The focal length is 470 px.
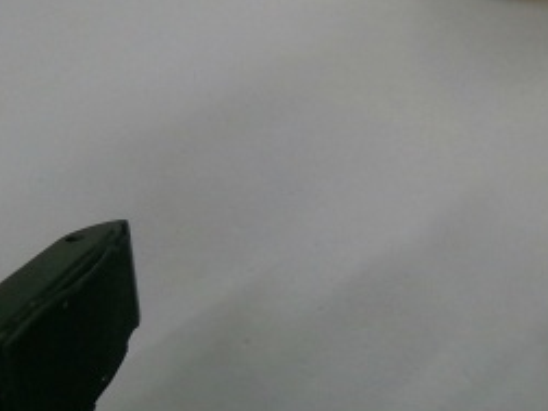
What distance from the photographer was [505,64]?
0.543 ft

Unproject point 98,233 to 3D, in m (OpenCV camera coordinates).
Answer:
(-0.030, 0.005, 0.083)

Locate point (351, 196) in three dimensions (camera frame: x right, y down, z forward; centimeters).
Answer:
(2.4, -0.3, 14.4)

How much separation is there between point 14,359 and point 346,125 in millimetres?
121

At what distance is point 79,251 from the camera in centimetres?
7.7

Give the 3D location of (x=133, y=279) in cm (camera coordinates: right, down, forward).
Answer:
(-2.5, 1.3, 8.7)

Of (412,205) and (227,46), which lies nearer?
(412,205)

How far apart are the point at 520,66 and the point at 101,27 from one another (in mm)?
157

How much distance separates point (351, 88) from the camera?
16.4 centimetres

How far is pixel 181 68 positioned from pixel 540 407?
15.3 centimetres

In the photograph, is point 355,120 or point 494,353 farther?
point 355,120

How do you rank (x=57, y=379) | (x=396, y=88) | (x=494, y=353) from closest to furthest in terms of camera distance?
(x=57, y=379) → (x=494, y=353) → (x=396, y=88)

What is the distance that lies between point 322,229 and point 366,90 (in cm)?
5.6

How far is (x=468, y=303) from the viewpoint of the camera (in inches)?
4.94

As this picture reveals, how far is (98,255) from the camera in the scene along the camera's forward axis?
78mm

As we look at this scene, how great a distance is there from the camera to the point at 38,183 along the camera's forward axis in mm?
153

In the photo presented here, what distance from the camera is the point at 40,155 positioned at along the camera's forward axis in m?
0.16

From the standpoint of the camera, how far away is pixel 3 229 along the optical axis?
146 mm

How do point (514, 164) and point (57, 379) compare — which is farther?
point (514, 164)

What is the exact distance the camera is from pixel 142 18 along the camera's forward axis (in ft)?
0.61

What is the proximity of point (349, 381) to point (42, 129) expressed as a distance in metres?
0.13

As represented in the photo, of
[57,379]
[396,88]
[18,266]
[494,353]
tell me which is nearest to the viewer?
[57,379]

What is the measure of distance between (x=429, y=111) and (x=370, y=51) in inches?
1.33
